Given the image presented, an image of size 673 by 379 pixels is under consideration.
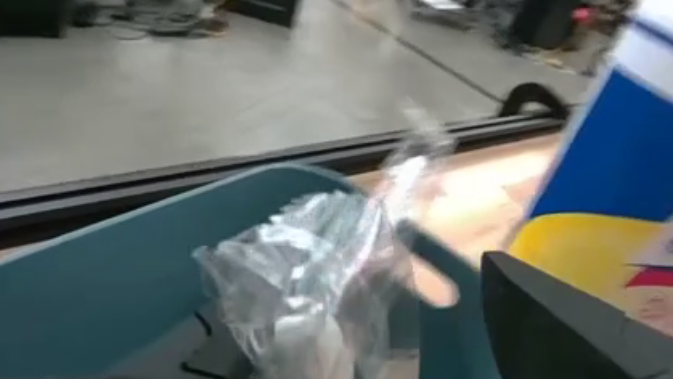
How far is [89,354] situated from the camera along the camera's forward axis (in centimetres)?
21.5

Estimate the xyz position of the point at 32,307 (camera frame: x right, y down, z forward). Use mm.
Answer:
(-107, 42, 185)

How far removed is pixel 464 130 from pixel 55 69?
6.912ft

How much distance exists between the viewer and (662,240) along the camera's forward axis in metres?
0.20

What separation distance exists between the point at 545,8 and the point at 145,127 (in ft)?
10.29

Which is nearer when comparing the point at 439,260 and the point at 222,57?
the point at 439,260

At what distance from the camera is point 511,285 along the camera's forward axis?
89 millimetres

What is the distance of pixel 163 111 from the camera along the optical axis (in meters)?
2.10

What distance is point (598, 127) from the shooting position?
0.708 ft

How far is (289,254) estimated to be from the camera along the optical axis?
91 millimetres

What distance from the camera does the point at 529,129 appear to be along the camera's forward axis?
59.0 cm

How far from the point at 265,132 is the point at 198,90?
1.300 ft

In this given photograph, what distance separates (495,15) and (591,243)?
4.31m

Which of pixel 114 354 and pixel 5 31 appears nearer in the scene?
pixel 114 354

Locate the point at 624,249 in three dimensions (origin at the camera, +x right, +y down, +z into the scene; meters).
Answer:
(0.118, 0.025, 0.211)

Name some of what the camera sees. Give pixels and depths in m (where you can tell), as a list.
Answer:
- crinkled wrapper (262, 352): 0.073 m
- clear wrapper (309, 286)

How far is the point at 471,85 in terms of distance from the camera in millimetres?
3268

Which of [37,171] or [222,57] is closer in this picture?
[37,171]
